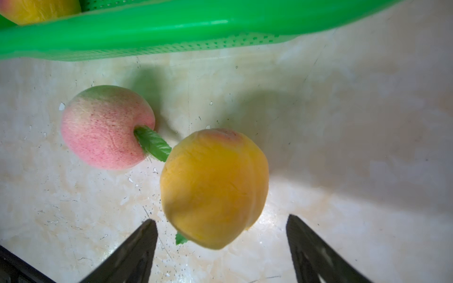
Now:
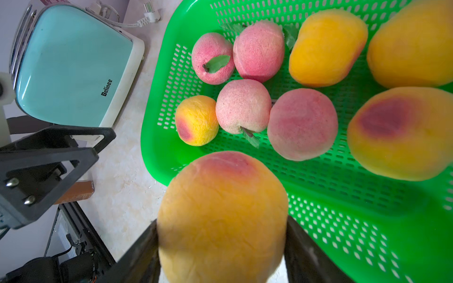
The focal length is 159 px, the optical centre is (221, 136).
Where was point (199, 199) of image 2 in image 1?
moved
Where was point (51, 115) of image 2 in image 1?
out of view
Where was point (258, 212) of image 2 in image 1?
moved
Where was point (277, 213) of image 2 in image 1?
moved
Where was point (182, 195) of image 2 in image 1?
moved
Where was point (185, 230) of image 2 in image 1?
moved
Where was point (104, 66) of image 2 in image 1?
out of view
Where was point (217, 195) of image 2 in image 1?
moved
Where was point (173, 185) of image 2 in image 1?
moved
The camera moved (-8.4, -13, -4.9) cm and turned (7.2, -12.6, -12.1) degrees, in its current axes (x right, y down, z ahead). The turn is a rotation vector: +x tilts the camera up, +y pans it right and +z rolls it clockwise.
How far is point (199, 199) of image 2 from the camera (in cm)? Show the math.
Same point in image 1: it moved, so can't triangulate
Depth by eye ≈ 7.4 cm
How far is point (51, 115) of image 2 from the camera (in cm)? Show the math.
Same point in image 1: out of view, so can't triangulate
Depth by eye ≈ 35.4 cm
